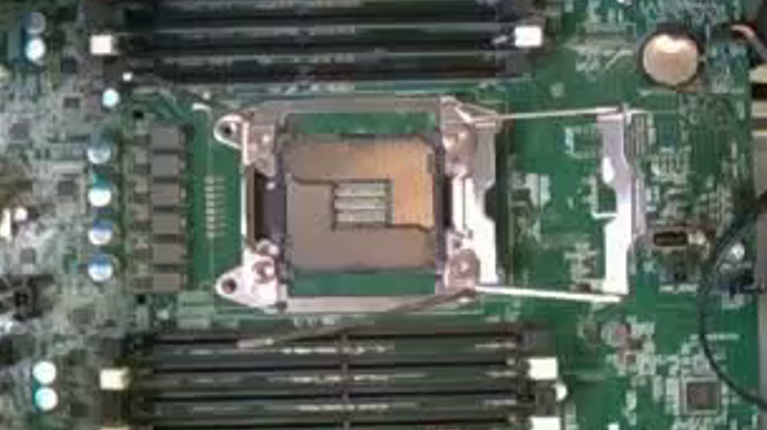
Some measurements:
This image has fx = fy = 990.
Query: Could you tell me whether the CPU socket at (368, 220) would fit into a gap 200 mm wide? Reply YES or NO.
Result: YES
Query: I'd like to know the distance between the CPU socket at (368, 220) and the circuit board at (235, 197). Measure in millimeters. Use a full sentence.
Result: As the crow flies, the CPU socket at (368, 220) to the circuit board at (235, 197) is 49 mm.
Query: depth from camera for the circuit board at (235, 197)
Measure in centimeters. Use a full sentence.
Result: The z-distance from the camera to the circuit board at (235, 197) is 35.8 cm.
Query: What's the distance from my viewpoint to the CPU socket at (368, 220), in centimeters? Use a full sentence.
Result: Seen from the camera, the CPU socket at (368, 220) lies at a depth of 35.6 cm.
